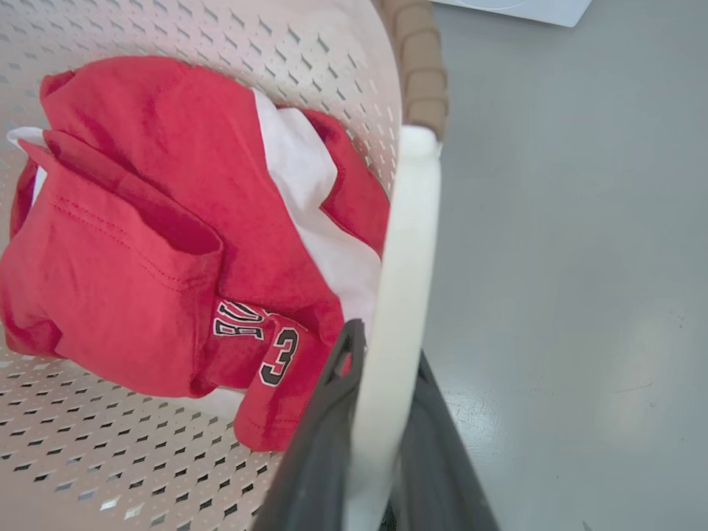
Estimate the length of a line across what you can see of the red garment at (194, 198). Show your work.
Real size ≈ 15.3 cm
Edge pixels: (118, 383), (241, 86)
Size in the image = √((241 - 118)² + (383 - 86)²) = 321 px
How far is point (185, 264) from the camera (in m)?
0.147
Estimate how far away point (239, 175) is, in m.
0.158
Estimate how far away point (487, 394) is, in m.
0.222
